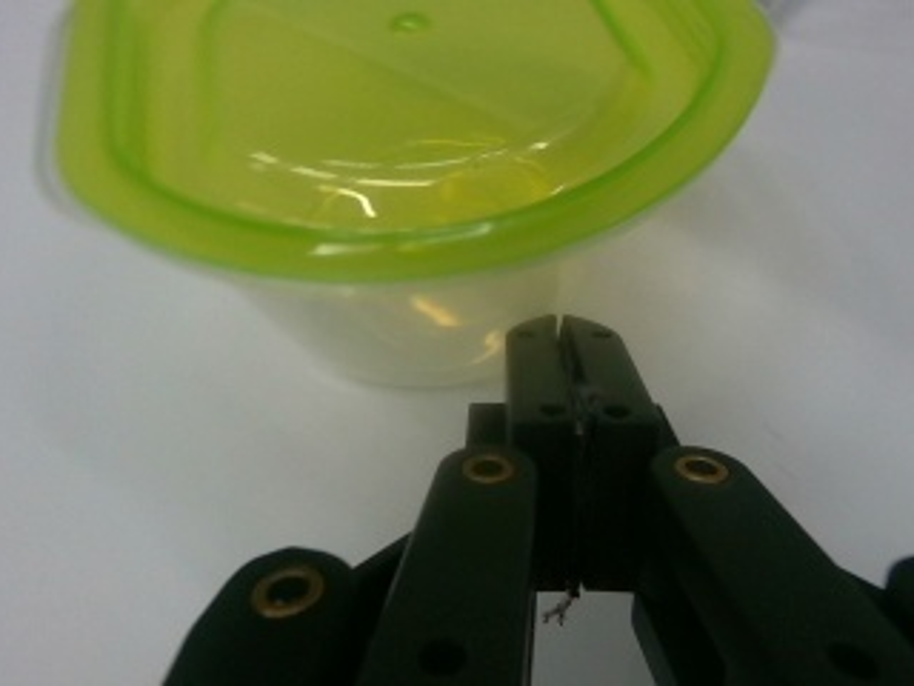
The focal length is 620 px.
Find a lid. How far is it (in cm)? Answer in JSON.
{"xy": [309, 138], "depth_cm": 16.2}
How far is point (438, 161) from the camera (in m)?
0.151
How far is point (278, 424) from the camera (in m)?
0.128
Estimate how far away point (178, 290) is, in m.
0.141
